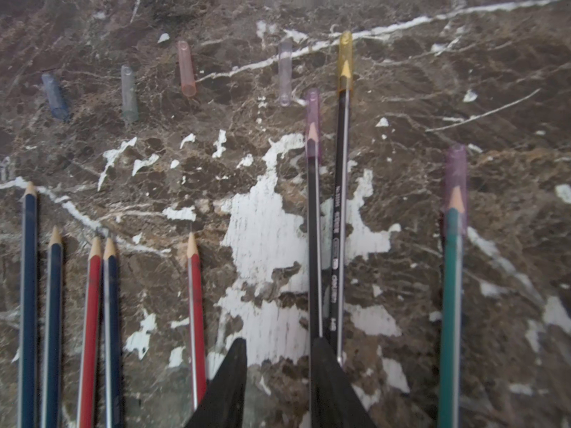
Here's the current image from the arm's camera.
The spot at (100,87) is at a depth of 0.19 m.
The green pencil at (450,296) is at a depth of 0.11 m.
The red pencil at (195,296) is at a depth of 0.13 m.
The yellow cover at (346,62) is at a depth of 0.16 m.
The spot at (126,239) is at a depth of 0.15 m.
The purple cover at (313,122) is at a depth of 0.15 m.
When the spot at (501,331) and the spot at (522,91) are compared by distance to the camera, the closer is the spot at (501,331).
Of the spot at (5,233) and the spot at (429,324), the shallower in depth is the spot at (429,324).
